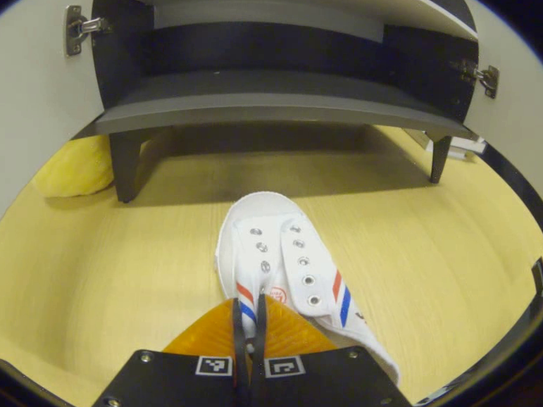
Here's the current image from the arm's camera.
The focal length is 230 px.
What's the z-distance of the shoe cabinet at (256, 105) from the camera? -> 0.159 metres
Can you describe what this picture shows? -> A gripper with orange fingers is at a white sneaker with red and blue stripes on a light wood-look surface, in front of an open, dark, empty cabinet on legs.
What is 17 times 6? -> 17 times 6 is 102.
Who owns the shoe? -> I can't tell from the photo who owns it.
